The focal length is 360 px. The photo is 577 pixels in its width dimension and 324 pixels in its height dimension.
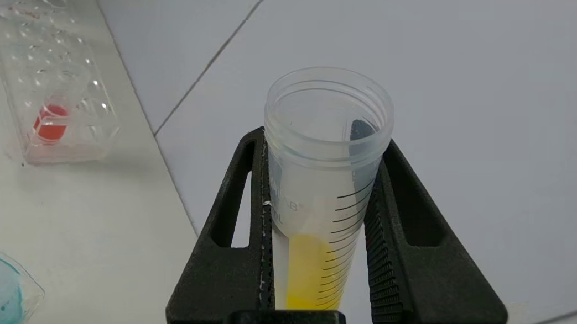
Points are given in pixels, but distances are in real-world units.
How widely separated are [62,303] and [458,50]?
1.411 ft

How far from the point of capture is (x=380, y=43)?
0.341m

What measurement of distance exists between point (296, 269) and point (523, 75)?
25.5 cm

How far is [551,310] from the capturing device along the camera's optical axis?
0.862 ft

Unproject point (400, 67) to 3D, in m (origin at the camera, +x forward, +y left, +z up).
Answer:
(0.331, -0.103, 0.088)

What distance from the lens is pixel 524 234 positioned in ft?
0.897

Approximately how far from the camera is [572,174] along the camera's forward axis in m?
0.256

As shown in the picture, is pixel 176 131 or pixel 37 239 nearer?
pixel 37 239

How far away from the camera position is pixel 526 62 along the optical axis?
27.5cm

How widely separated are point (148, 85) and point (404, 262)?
56.0 centimetres

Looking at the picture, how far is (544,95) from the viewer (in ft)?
0.879

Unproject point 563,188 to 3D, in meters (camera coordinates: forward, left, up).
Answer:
(0.259, -0.197, -0.019)

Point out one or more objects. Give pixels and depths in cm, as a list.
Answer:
- yellow-pigment test tube (322,192): 10.1 cm

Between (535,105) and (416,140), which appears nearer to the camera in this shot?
(535,105)

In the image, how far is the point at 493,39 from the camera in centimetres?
28.8

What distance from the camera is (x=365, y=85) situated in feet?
0.383

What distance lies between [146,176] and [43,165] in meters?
0.125

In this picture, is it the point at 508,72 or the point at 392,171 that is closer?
the point at 392,171
